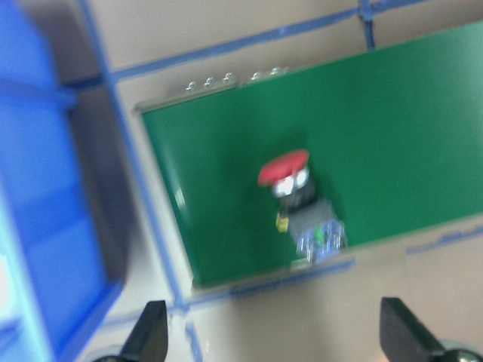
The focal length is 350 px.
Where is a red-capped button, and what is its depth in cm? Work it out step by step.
Pixel: (289, 164)
Edge pixels: (258, 179), (309, 154)
Size in pixels = √((309 - 258)² + (179 - 154)²) = 57 px
True size ≈ 4.7 cm
Depth = focal length · true size / size in pixels = 350 · 4.7 / 57 = 28.9 cm
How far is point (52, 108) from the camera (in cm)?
31.7
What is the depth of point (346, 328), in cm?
39.6
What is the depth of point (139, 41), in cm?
34.3
